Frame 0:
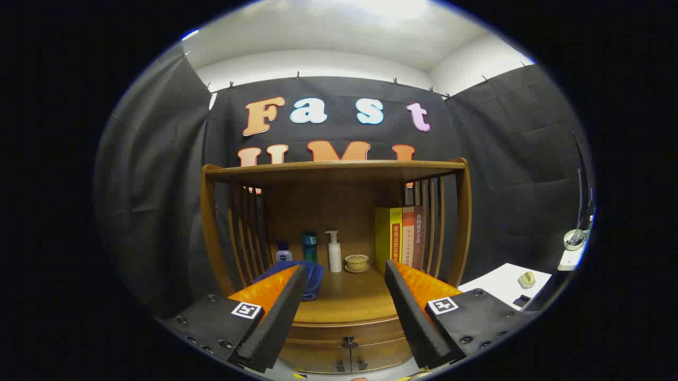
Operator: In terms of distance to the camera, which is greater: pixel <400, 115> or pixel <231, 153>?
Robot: pixel <400, 115>
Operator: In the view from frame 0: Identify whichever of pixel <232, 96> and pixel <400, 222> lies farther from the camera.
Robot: pixel <232, 96>
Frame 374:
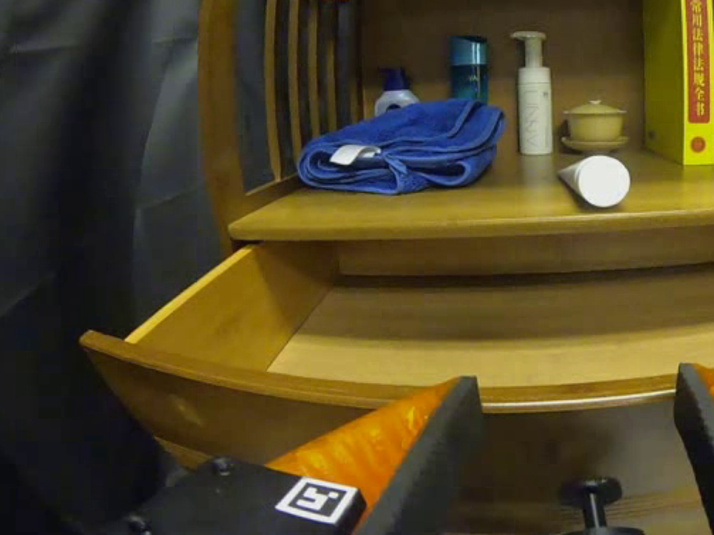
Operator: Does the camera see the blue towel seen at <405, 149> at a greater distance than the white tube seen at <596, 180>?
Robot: yep
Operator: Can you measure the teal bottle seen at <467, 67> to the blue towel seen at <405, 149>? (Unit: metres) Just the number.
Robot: 0.23
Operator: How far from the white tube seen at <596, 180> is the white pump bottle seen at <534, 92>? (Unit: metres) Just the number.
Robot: 0.33
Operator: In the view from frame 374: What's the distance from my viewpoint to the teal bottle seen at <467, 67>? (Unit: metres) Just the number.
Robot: 0.54
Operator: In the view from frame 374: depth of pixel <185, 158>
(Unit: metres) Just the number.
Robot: 0.98
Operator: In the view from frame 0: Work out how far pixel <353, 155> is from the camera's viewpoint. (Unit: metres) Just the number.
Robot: 1.06
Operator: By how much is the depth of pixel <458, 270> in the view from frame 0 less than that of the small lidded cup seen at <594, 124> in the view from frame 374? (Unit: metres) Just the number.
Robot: 0.18
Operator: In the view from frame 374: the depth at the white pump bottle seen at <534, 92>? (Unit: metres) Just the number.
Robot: 0.53
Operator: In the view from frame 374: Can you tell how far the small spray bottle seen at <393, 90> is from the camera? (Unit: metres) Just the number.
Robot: 0.60
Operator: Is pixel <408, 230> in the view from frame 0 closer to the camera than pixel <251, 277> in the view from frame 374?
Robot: nope
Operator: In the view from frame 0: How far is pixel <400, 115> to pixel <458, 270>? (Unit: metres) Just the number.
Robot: 1.26
